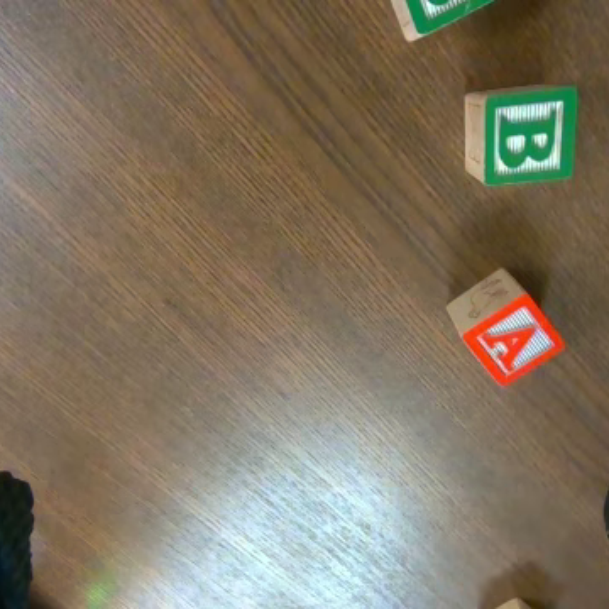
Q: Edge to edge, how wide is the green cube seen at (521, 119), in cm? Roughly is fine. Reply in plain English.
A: I'd estimate 4 centimetres.
